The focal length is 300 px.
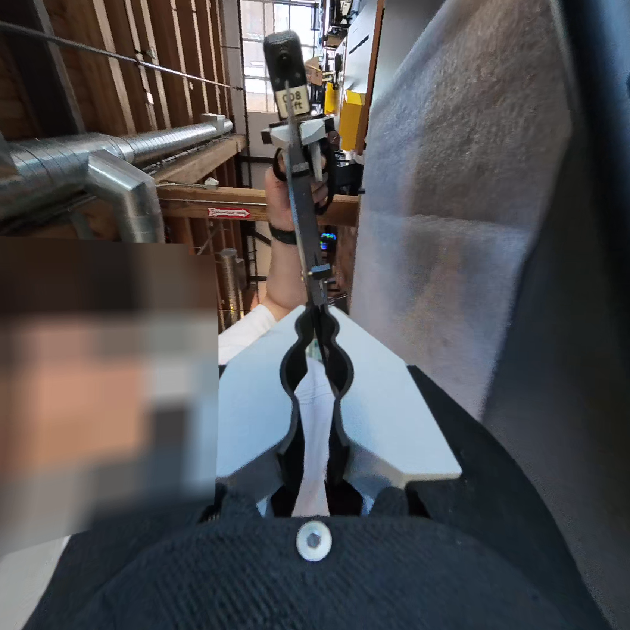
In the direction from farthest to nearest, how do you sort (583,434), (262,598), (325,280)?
1. (325,280)
2. (583,434)
3. (262,598)

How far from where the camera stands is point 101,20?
320.3cm

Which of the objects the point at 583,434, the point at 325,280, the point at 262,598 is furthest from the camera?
the point at 325,280

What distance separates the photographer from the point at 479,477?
0.200ft

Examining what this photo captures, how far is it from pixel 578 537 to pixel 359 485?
68mm

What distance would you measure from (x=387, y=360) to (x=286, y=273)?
462 millimetres

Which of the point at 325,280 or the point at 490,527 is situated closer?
the point at 490,527

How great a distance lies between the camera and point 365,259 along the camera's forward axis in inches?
13.95

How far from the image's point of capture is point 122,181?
96.93 inches

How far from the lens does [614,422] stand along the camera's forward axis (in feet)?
0.242

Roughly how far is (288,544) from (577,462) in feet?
0.285

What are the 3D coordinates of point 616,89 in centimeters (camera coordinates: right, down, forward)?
(6.5, -4.8, 6.7)

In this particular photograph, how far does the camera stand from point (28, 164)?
189.7 cm

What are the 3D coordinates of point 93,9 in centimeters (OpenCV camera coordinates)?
(-213.6, -292.4, 312.1)

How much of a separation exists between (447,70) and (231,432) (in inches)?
8.25

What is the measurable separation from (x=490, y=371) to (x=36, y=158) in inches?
108.57

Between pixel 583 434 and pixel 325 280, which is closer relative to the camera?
pixel 583 434

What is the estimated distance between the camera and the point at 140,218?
8.517 ft

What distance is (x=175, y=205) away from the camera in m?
3.353

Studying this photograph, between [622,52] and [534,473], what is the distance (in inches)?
4.47

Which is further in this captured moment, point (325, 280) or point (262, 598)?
point (325, 280)

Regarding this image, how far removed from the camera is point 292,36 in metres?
0.365

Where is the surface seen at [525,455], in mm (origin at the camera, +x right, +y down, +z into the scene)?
(73, 49, 101)
